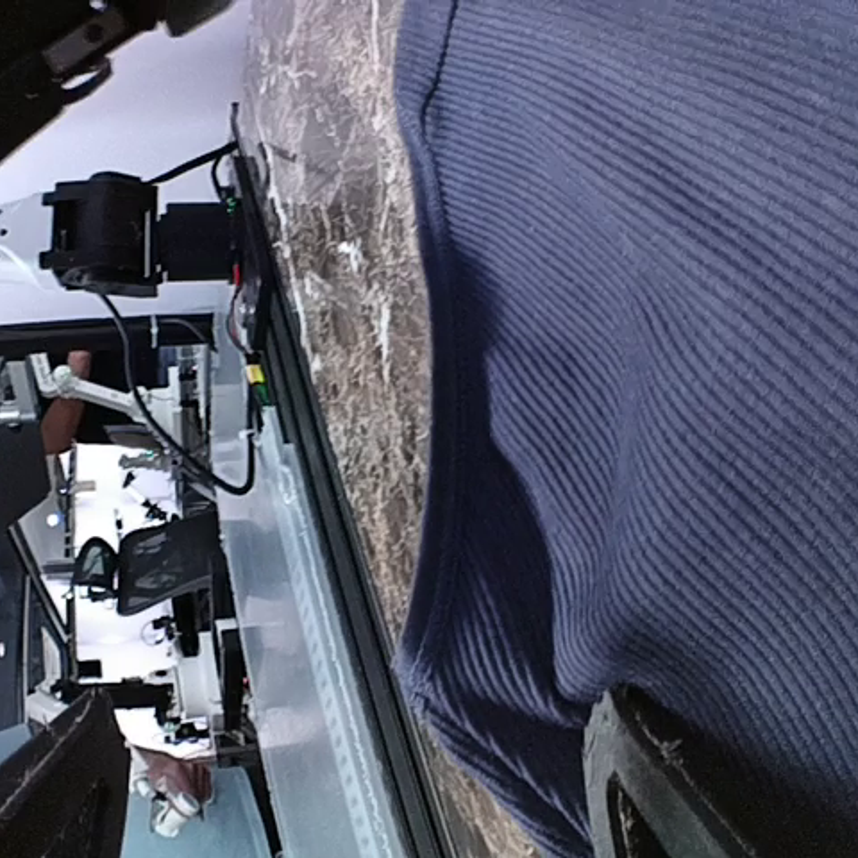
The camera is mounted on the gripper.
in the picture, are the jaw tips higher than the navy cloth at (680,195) no
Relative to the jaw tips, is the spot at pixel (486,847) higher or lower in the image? lower
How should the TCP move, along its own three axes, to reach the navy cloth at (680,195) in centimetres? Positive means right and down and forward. (4.5, -8.5, 1.7)
